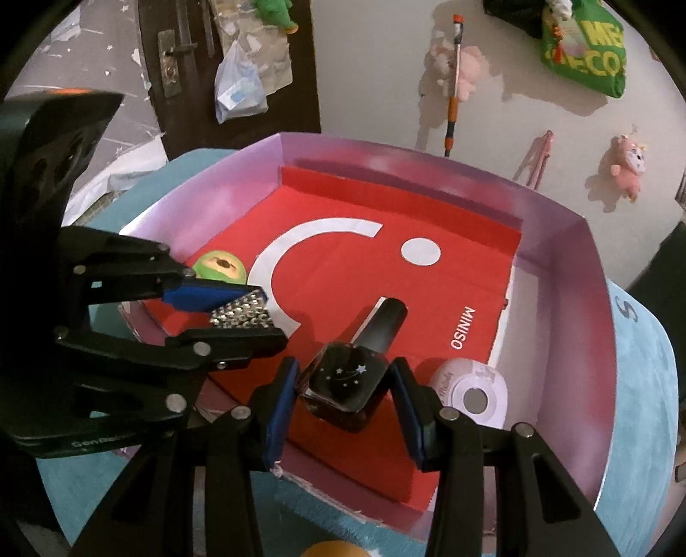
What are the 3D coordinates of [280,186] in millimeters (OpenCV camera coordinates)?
(-73, -129, 281)

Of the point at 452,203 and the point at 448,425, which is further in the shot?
the point at 452,203

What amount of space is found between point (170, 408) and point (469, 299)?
0.184 metres

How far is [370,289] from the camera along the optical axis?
0.187 m

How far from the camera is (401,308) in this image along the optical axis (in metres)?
0.143

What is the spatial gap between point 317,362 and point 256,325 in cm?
3.6

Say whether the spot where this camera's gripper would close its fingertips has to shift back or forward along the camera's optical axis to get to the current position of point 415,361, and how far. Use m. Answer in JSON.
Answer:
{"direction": "forward", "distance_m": 0.020}

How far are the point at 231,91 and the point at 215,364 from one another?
0.915 meters

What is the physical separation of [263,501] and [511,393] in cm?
15.7

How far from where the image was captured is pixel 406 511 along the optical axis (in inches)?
3.68

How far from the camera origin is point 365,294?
0.184 metres

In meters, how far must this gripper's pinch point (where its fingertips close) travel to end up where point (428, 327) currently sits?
0.066

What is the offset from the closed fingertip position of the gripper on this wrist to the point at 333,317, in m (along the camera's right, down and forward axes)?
(-0.008, -0.023, 0.044)

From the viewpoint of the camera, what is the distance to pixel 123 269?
9.4cm

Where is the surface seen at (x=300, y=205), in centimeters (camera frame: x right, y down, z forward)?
(-4.4, -9.5, 25.7)

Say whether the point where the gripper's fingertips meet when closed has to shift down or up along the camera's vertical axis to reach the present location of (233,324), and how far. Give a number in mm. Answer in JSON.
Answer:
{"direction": "up", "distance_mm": 23}

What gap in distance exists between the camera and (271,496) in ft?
0.346

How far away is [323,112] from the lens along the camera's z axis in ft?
3.645

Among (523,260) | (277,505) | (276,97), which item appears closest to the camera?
(277,505)

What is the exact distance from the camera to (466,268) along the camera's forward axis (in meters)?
0.190

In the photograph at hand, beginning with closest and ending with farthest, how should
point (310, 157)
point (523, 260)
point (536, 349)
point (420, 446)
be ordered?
point (420, 446) → point (536, 349) → point (523, 260) → point (310, 157)

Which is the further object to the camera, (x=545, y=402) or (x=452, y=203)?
(x=452, y=203)

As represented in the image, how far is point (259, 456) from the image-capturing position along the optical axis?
6.3cm

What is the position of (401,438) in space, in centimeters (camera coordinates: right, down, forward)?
(3.0, 7.4, 12.1)

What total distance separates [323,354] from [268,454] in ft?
0.186

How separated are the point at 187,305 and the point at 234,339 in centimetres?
3.9

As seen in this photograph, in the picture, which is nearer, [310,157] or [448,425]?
[448,425]
